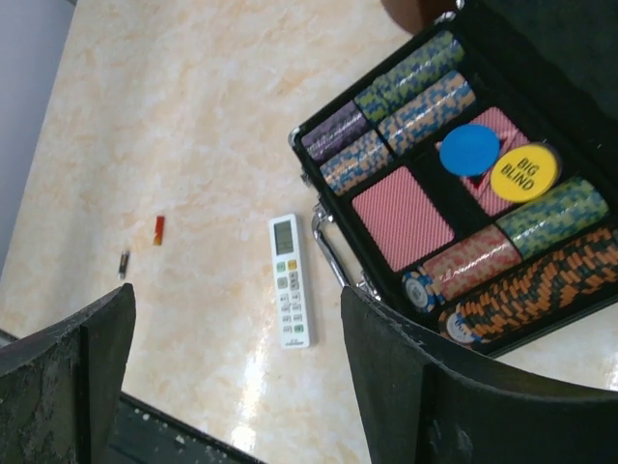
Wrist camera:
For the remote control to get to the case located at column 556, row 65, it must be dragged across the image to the right.
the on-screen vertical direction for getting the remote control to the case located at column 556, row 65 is up
